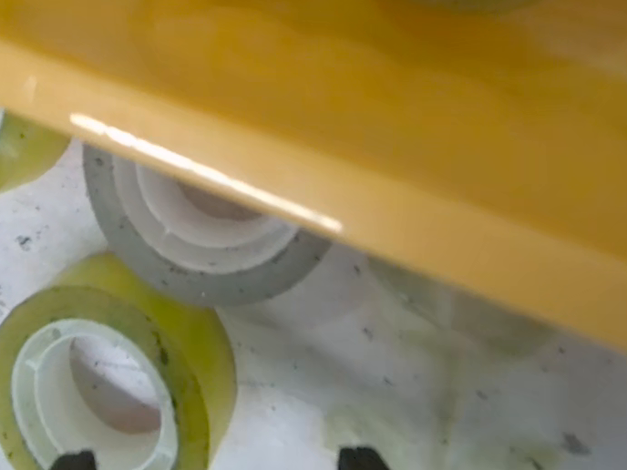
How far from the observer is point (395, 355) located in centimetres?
12.2

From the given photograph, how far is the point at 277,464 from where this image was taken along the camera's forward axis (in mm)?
133

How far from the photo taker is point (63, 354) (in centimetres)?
12.5

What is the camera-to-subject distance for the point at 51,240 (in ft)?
0.420

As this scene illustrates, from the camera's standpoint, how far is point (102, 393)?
0.435ft

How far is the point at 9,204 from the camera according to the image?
12.8cm

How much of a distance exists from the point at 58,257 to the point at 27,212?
0.038ft

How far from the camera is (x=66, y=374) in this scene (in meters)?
0.128

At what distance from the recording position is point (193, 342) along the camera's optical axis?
116mm

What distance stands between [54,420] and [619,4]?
123 millimetres

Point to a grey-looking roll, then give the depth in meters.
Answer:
(196, 244), 0.102 meters

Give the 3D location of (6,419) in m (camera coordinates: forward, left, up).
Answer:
(0.121, 0.062, -0.034)

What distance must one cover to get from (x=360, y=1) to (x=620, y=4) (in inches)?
1.49

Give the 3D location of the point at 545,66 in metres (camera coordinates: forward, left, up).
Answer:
(0.100, -0.035, 0.025)
